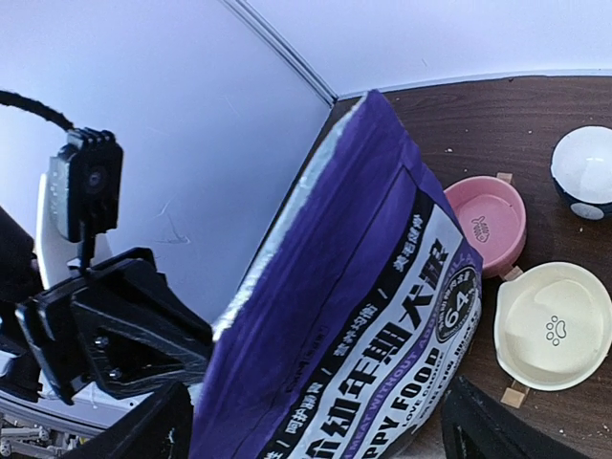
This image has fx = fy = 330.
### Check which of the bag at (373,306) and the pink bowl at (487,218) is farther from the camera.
pink bowl

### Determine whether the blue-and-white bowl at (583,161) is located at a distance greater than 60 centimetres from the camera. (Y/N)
N.

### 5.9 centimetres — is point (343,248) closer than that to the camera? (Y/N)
N.

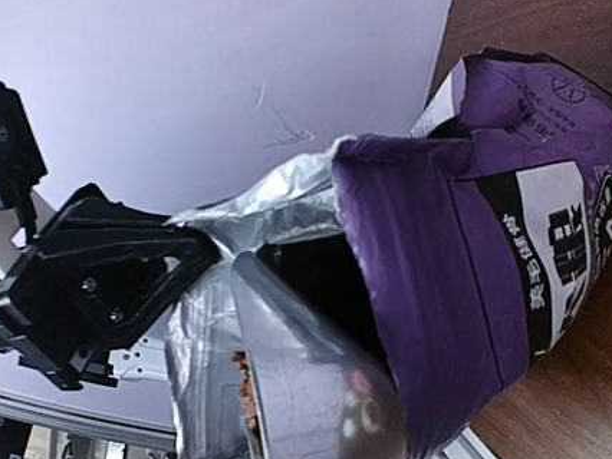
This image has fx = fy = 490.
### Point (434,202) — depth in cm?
14.2

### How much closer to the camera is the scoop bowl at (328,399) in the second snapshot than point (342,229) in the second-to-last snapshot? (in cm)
4.1

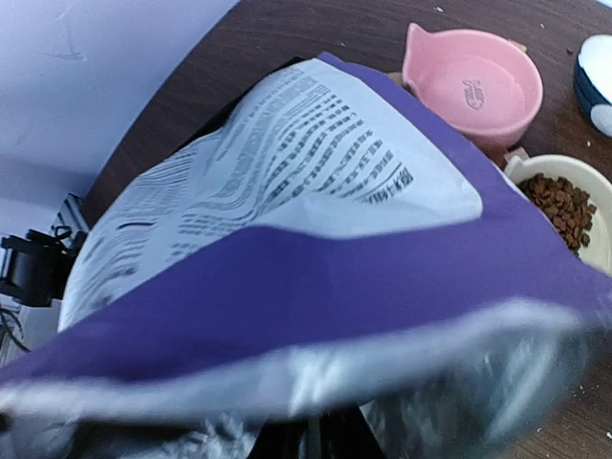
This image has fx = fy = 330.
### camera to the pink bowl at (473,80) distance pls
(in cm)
26.4

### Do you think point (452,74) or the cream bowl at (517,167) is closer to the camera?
cream bowl at (517,167)

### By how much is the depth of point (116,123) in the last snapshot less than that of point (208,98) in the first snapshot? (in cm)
15.8

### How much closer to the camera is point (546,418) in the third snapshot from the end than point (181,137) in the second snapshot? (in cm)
40.6

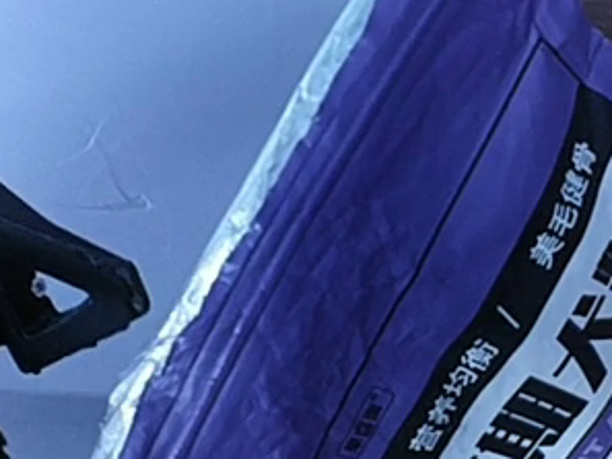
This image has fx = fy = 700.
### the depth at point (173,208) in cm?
71.2

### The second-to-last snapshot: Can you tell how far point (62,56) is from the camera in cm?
35.7

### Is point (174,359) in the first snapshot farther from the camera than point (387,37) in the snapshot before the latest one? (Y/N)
N.

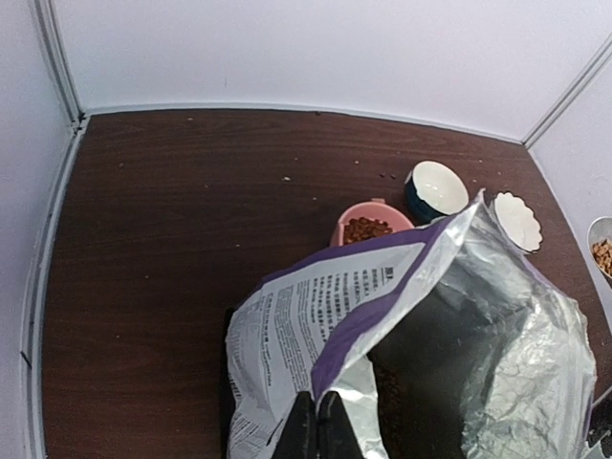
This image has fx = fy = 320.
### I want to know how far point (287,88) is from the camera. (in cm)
57.3

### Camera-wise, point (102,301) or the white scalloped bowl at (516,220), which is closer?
point (102,301)

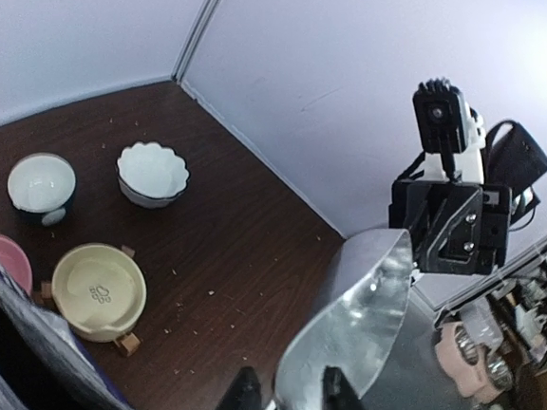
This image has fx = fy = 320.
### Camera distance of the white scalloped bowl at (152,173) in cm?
57.7

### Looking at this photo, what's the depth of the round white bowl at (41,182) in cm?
42.0

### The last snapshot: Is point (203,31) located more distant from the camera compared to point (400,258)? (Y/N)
Y.

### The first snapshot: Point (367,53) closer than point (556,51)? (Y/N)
N.

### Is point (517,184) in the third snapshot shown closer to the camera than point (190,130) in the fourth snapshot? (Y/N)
Y.

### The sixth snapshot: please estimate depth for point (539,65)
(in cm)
44.9

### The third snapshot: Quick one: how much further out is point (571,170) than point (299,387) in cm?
11.5

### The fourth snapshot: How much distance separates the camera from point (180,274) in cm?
72.7

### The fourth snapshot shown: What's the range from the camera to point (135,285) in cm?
17.0

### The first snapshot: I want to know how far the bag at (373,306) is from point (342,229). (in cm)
5.3

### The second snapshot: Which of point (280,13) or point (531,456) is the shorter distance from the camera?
point (531,456)

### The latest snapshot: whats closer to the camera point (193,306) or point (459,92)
point (459,92)

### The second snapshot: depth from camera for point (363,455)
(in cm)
9.0

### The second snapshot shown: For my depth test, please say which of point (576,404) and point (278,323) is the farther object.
point (576,404)

